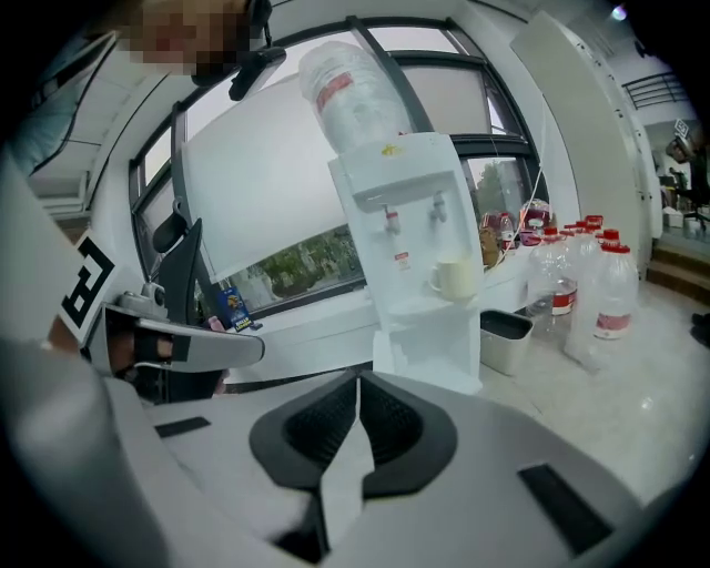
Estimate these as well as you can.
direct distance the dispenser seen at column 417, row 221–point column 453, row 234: 9.6cm
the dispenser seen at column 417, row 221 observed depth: 37.6cm
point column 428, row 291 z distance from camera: 41.3cm
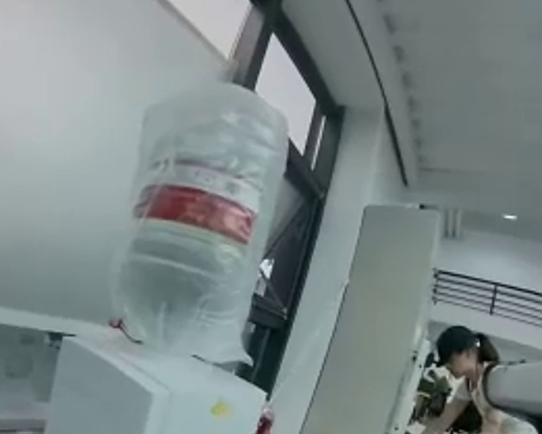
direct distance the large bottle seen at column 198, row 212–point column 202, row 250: 5.6cm
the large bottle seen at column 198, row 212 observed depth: 46.8cm
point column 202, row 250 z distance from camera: 45.7cm
